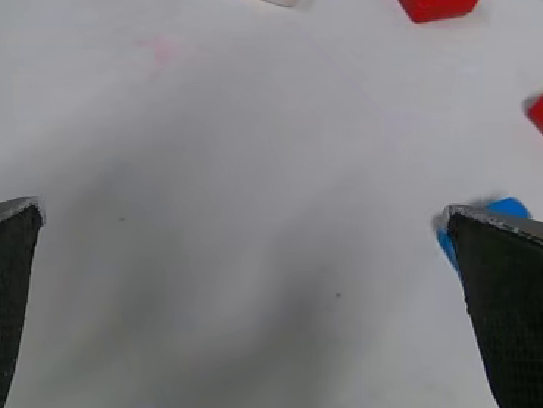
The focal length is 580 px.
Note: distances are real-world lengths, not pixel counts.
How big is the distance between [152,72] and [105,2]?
0.041m

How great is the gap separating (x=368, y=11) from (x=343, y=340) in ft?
0.485

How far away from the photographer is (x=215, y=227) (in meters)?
0.185

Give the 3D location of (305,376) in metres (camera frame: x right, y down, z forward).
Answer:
(0.009, 0.049, 0.167)

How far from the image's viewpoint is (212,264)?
0.177m

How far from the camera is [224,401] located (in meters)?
0.157

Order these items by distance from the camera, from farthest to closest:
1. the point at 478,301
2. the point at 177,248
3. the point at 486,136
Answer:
1. the point at 486,136
2. the point at 177,248
3. the point at 478,301

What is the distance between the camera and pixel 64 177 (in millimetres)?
179

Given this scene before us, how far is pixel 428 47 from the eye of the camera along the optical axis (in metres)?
0.251

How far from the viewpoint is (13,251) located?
84 millimetres

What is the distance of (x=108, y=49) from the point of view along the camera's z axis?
21.3 centimetres

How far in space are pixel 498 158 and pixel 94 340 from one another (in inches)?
6.29

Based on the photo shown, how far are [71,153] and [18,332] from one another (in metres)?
0.108

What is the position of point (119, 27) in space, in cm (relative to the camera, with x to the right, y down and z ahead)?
(-5.9, -6.9, 22.0)

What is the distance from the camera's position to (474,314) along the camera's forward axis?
0.100m

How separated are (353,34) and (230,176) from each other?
0.300ft

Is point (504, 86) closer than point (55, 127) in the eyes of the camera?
No

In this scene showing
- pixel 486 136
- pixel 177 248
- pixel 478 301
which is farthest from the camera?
pixel 486 136

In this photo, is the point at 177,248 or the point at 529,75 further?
the point at 529,75

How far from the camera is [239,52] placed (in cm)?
22.7

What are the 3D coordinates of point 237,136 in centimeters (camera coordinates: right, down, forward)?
(-1.3, -2.4, 20.6)

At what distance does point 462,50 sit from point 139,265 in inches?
6.60

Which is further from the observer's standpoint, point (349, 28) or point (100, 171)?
point (349, 28)
